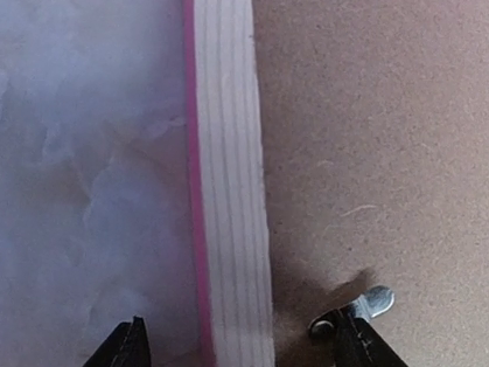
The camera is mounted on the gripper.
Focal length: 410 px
(1) Estimate the distance from the fingertips to the metal clip at pixel (368, 303). Use a full sentence.
Solution: The distance from the fingertips to the metal clip at pixel (368, 303) is 0.040 m.
